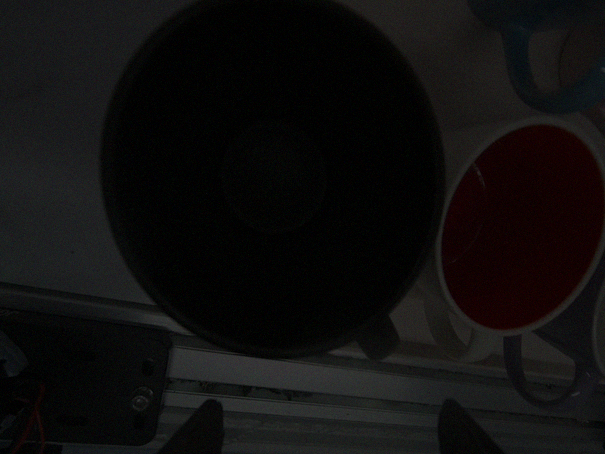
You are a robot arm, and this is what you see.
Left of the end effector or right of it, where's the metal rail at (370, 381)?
Right
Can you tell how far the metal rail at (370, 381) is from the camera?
227 mm
